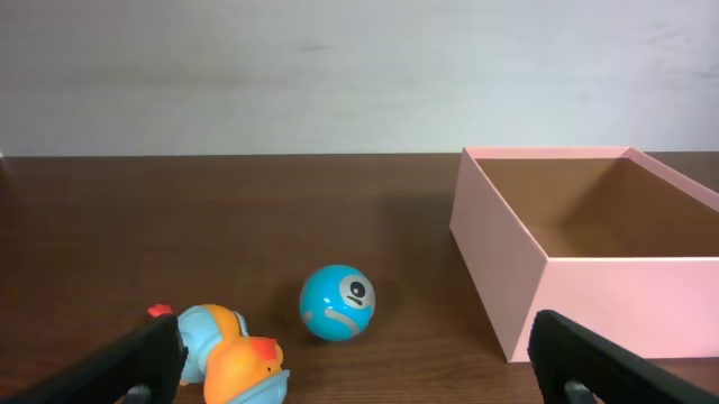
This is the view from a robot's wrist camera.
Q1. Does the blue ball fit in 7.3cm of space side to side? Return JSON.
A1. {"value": true}

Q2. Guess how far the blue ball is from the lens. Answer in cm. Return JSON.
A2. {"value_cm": 26.2}

